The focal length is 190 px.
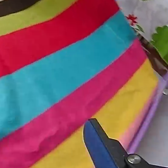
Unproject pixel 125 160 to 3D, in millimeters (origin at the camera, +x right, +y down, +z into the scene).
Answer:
(21, 35, 82)

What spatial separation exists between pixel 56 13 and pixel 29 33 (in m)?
0.08

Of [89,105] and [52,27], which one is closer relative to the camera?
[89,105]

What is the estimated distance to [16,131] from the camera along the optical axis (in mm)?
186

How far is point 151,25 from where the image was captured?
18.48 inches

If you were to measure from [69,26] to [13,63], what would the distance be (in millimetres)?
138

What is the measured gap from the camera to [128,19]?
1.637 feet

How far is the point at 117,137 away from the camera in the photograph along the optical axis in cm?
23.6

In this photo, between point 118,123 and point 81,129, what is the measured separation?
57 millimetres

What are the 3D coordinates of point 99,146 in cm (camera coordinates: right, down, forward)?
(1.0, 3.3, 9.8)

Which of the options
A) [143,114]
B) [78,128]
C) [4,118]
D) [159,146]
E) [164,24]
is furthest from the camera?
[164,24]

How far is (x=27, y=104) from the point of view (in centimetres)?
21.0

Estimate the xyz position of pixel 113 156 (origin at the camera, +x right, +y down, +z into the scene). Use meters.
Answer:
(0.016, 0.034, 0.085)

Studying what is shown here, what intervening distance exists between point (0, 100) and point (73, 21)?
205mm

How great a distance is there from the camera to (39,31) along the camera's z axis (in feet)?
0.95

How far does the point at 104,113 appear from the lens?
250 mm

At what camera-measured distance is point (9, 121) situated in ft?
0.62

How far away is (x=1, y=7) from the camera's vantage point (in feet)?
0.96

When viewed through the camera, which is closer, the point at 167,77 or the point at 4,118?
the point at 4,118

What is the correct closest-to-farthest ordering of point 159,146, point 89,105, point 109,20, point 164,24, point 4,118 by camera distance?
point 4,118 → point 89,105 → point 109,20 → point 159,146 → point 164,24

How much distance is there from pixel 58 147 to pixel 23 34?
177mm

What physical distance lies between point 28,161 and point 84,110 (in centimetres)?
9.5

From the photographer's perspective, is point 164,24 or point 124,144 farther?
point 164,24
